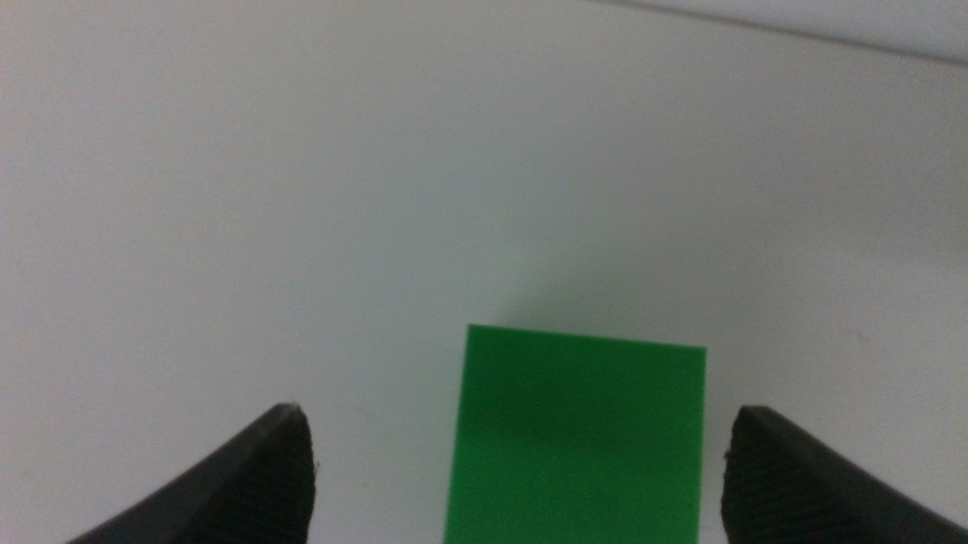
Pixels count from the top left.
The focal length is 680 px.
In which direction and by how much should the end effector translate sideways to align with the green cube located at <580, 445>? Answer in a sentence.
My estimate is 0.5 inches to the right.
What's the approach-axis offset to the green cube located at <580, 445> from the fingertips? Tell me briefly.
Close to 0.7 inches.
